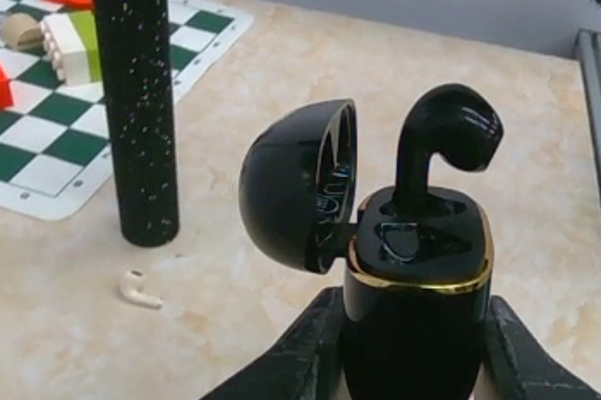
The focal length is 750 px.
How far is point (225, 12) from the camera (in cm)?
74.1
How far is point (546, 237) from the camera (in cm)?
57.0
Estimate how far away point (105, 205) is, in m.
0.519
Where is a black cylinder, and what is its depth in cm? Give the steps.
Location: (133, 16)
Endpoints: (107, 114), (172, 110)
Apparent size = sqrt((172 - 107)^2 + (114 - 110)^2) = 65 px
True size: about 3.7 cm
Depth = focal length * true size / apparent size = 750 * 3.7 / 65 = 42.7 cm
